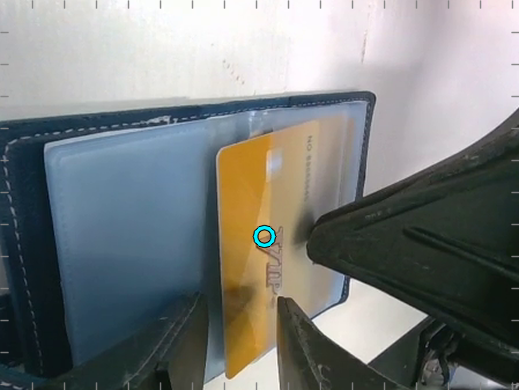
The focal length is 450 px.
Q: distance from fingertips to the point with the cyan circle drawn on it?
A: 26 millimetres
